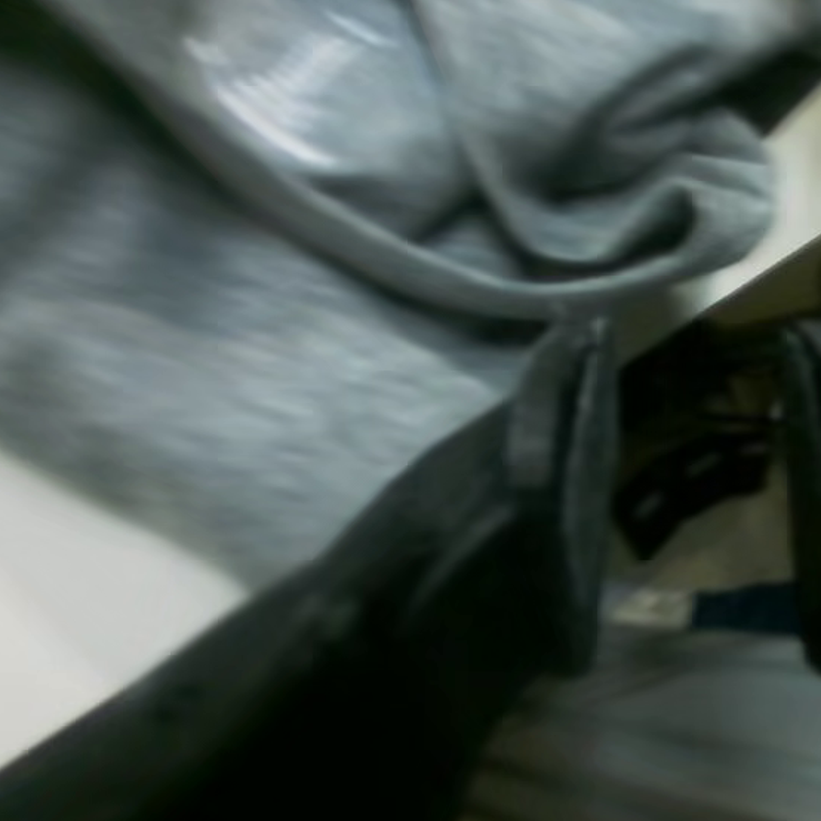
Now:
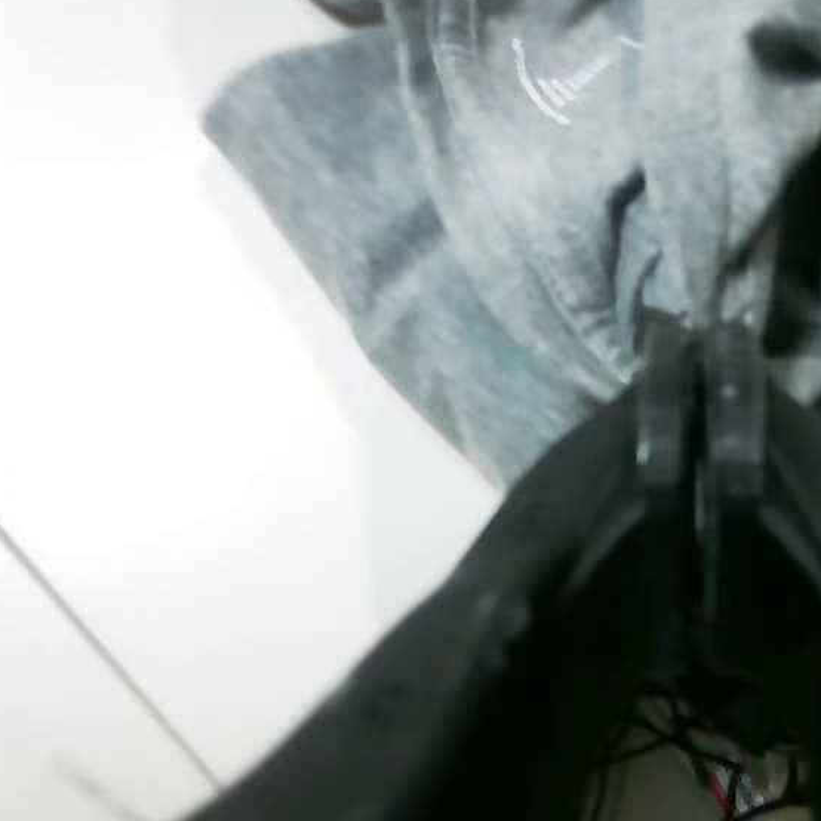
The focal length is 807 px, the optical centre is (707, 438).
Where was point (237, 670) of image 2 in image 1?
out of view
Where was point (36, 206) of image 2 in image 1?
out of view
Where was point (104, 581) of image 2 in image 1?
out of view
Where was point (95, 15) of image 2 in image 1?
out of view
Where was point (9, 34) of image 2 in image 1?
out of view
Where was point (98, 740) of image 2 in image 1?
out of view
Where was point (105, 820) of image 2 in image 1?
out of view
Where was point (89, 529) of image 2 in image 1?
out of view
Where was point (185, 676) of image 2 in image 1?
out of view
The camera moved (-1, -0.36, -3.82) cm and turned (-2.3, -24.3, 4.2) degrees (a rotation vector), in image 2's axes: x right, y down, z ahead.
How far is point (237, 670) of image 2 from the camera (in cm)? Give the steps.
In image 1: out of view, so can't triangulate
Depth ≈ 17.5 cm
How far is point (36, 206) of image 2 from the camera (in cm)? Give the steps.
In image 1: out of view, so can't triangulate
Depth ≈ 17.0 cm
